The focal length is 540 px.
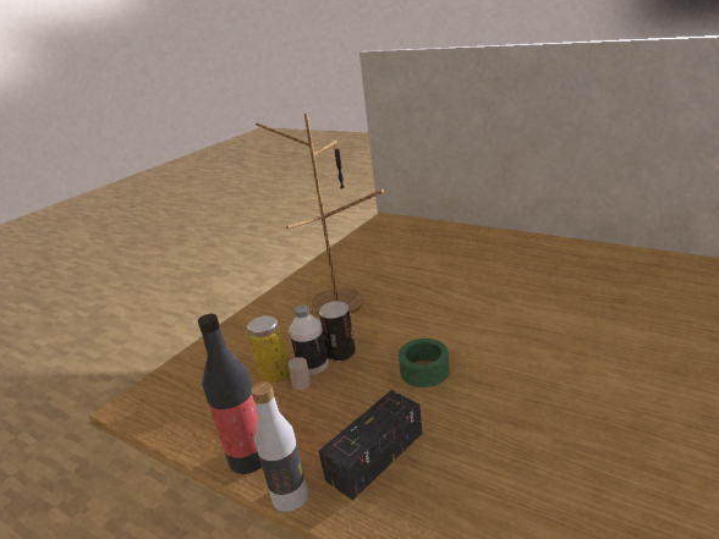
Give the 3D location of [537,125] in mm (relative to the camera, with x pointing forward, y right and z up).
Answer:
(1521, 502, 405)

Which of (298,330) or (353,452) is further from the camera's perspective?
(298,330)

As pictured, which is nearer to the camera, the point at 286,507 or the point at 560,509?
the point at 560,509

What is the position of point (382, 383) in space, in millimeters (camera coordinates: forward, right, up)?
(1127, 48, -238)

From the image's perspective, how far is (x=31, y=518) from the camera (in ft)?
6.096

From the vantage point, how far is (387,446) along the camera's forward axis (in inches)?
35.80

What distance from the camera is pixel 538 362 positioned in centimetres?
112.1

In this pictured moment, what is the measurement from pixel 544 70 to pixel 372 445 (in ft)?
3.621

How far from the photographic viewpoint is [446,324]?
1.287m

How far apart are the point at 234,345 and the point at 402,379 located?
0.441m

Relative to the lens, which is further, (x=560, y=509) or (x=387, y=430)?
(x=387, y=430)

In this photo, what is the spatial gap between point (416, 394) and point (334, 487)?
26.4 cm

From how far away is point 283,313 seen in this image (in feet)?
4.680

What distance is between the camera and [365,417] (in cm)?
94.0

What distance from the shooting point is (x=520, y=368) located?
111.2 cm

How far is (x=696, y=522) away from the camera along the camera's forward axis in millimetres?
761

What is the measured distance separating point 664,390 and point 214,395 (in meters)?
0.819
